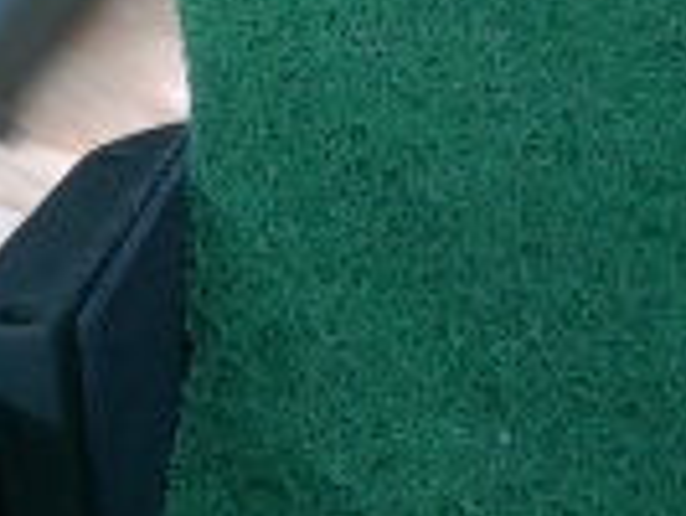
Estimate depth: the green scouring sponge seen at x=569, y=322.
A) 3.7 cm
B) 7.8 cm
C) 16.4 cm
=> B
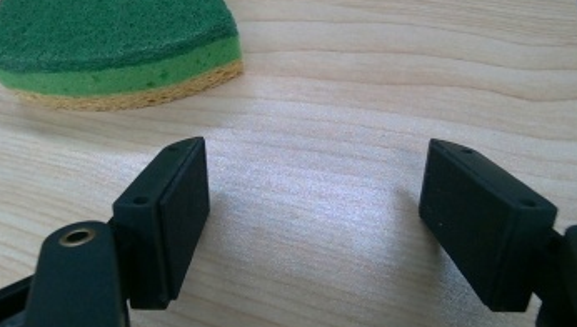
Estimate depth: the green sponge seen at x=107, y=27.
A) 10.3 cm
B) 6.4 cm
C) 4.0 cm
D) 16.6 cm
=> A
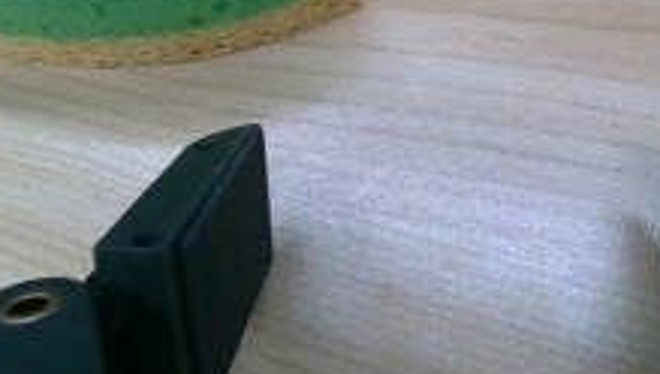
Estimate depth: the spot at x=492, y=4.
A) 7.0 cm
B) 12.8 cm
=> B
